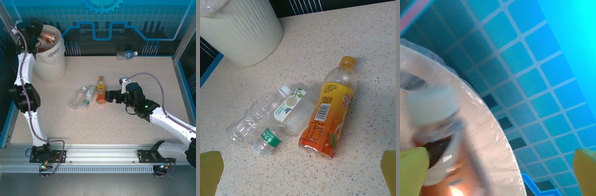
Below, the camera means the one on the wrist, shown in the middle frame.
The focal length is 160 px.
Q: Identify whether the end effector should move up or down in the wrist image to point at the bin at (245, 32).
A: up
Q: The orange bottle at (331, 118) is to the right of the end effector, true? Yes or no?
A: Yes
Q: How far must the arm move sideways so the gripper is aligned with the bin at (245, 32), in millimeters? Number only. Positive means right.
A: -151
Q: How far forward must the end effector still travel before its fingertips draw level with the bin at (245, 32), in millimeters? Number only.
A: 406
